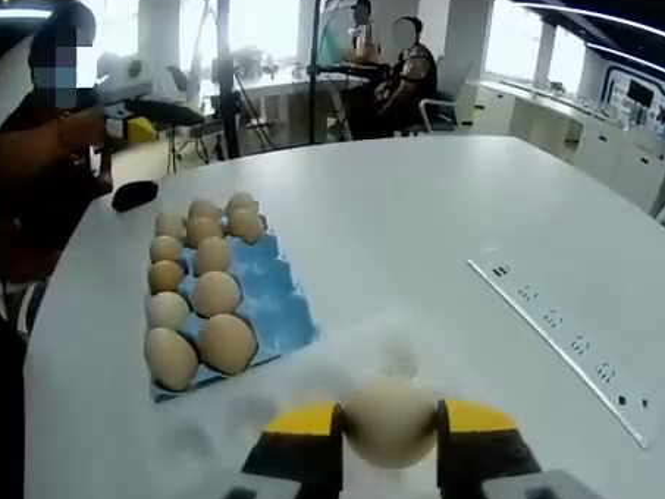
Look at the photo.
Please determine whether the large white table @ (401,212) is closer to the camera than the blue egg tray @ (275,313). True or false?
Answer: False.
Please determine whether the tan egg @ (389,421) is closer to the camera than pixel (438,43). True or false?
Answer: True.
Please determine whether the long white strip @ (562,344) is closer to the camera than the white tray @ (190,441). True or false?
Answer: False.
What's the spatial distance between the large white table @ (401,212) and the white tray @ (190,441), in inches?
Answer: It comes to 14.5 in.
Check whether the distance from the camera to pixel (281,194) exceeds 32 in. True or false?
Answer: False.
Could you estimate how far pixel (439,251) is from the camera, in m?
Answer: I'd estimate 0.346 m.
